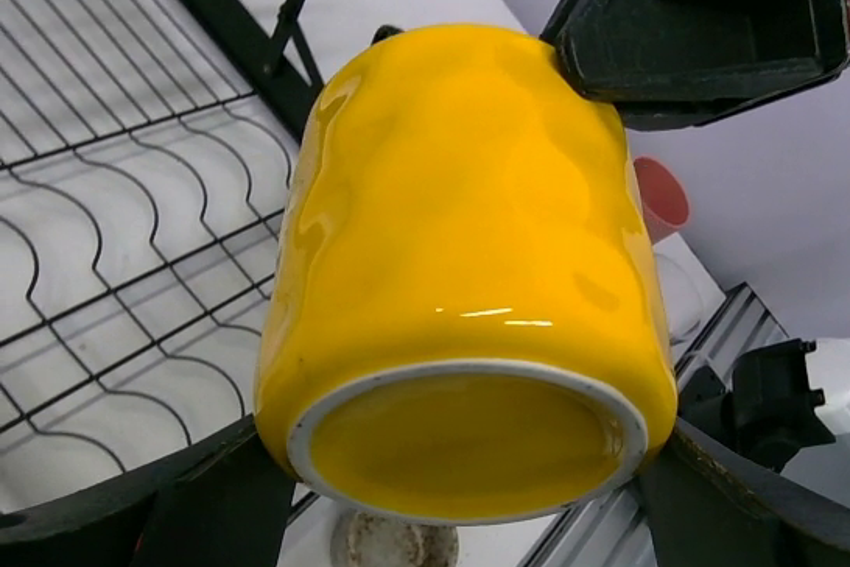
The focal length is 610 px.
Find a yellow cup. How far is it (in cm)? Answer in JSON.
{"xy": [464, 369], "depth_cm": 9.4}
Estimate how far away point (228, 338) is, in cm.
39.0
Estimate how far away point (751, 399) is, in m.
0.492
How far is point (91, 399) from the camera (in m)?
0.334
